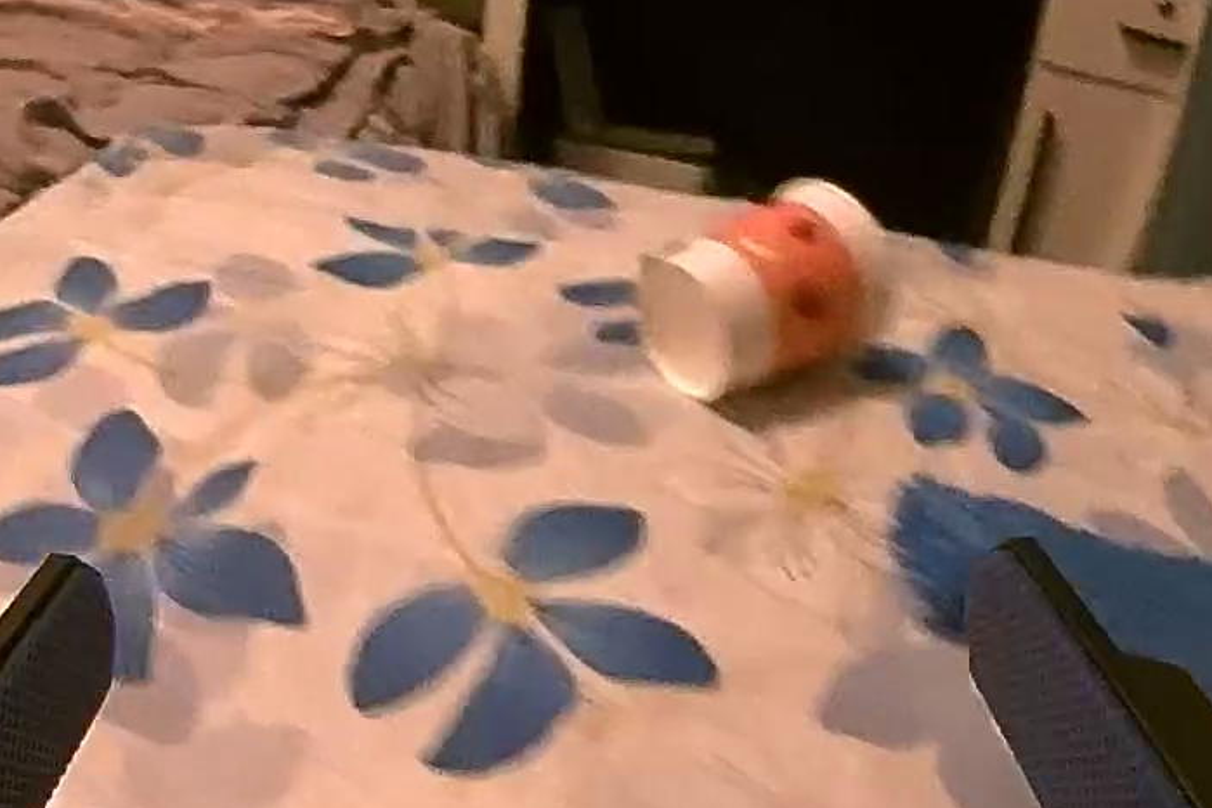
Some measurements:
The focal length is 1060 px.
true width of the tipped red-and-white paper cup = 6.8 cm
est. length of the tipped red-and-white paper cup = 10.4 cm
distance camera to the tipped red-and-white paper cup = 37.8 cm
